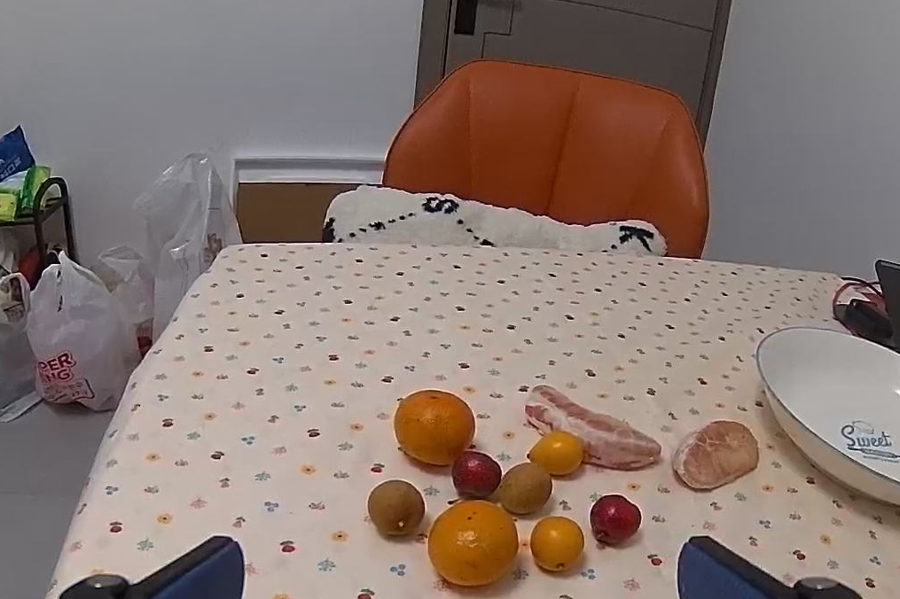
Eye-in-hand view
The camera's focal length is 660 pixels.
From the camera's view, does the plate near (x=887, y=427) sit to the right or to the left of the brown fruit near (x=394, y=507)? Right
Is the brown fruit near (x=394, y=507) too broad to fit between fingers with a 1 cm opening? Yes
